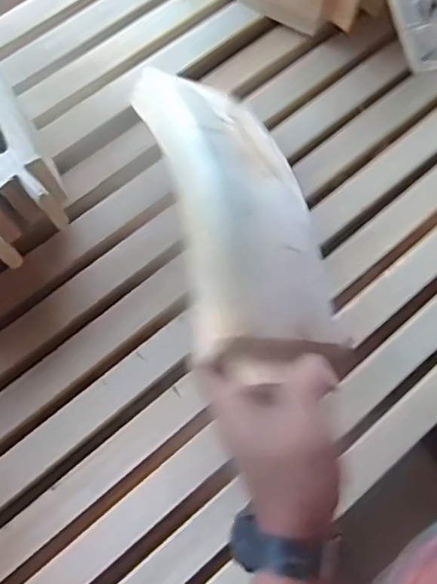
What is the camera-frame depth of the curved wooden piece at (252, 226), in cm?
45.5
